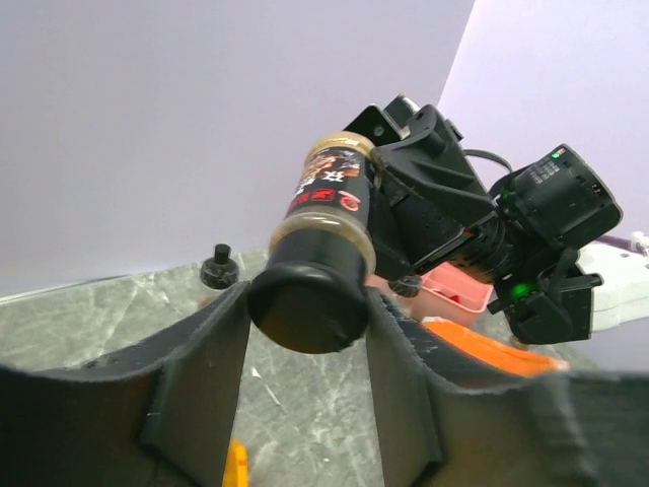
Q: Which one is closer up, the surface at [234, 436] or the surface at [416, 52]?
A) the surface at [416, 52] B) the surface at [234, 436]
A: B)
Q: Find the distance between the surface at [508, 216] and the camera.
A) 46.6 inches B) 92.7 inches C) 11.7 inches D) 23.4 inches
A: C)
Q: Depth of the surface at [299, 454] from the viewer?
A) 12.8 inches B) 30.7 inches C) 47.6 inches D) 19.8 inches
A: D)
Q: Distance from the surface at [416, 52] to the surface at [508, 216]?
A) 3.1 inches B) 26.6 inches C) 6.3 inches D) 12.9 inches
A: B)
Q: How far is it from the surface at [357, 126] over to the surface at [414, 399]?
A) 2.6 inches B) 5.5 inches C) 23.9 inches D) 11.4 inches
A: D)
